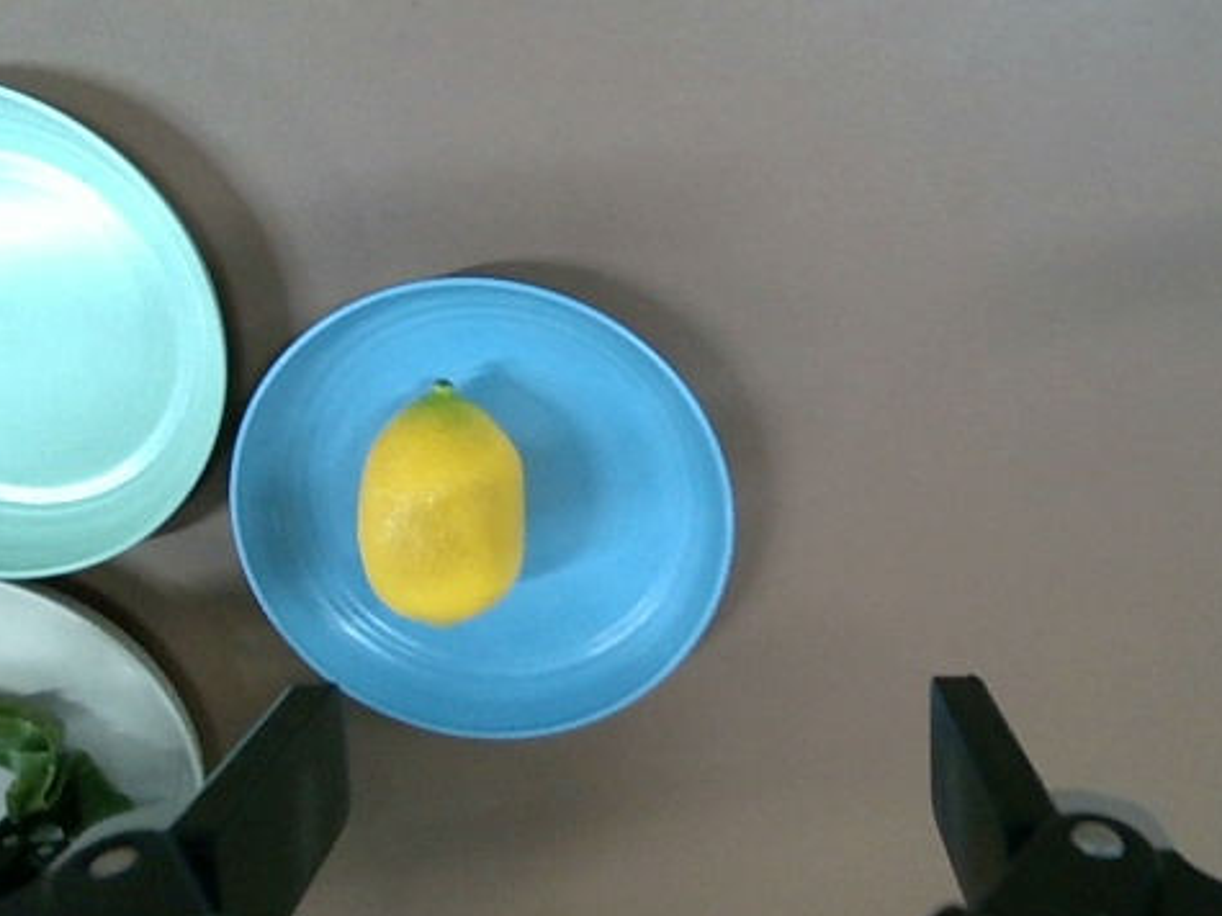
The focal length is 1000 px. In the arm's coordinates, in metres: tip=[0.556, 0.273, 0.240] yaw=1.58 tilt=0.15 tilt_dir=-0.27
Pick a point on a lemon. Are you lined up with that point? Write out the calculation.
Lemon: pixel (438, 508)
Where the gripper would land: (696, 327)
Offset right in the picture ≈ -0.089 m
Offset up in the picture ≈ -0.048 m
Picture right, in the arm's axes = (cos(yaw), sin(yaw)) = (cos(1.58), sin(1.58)) = (-0.009, 1.000)
Picture up, in the arm's axes = (-sin(yaw), cos(yaw)) = (-1.000, -0.009)
Move = offset right × picture right + offset up × picture up = -0.089 × (-0.009, 1.000) + (-0.048) × (-1.000, -0.009) = (0.049, -0.089) m
Goal = tip + move = (0.556, 0.273) + (0.049, -0.089) = (0.605, 0.184) m
Length of the move = √(0.049² + (-0.089)²) = 0.102 m
Lined up (within 0.02 m)? 0.102 ≥ 0.02, so no
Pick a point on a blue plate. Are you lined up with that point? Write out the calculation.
Blue plate: pixel (623, 482)
Where the gripper would land: (696, 327)
Offset right in the picture ≈ -0.030 m
Offset up in the picture ≈ -0.061 m
Picture right, in the arm's axes = (cos(yaw), sin(yaw)) = (cos(1.58), sin(1.58)) = (-0.009, 1.000)
Picture up, in the arm's axes = (-sin(yaw), cos(yaw)) = (-1.000, -0.009)
Move = offset right × picture right + offset up × picture up = -0.030 × (-0.009, 1.000) + (-0.061) × (-1.000, -0.009) = (0.061, -0.029) m
Goal = tip + move = (0.556, 0.273) + (0.061, -0.029) = (0.617, 0.244) m
Length of the move = √(0.061² + (-0.029)²) = 0.068 m
Lined up (within 0.02 m)? 0.068 ≥ 0.02, so no
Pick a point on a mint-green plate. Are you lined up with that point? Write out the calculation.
Mint-green plate: pixel (32, 328)
Where the gripper would land: (696, 327)
Offset right in the picture ≈ -0.262 m
Offset up in the picture ≈ 0.005 m
Picture right, in the arm's axes = (cos(yaw), sin(yaw)) = (cos(1.58), sin(1.58)) = (-0.009, 1.000)
Picture up, in the arm's axes = (-sin(yaw), cos(yaw)) = (-1.000, -0.009)
Move = offset right × picture right + offset up × picture up = -0.262 × (-0.009, 1.000) + 0.005 × (-1.000, -0.009) = (-0.003, -0.262) m
Goal = tip + move = (0.556, 0.273) + (-0.003, -0.262) = (0.553, 0.011) m
Length of the move = √((-0.003)² + (-0.262)²) = 0.262 m
Lined up (within 0.02 m)? 0.262 ≥ 0.02, so no
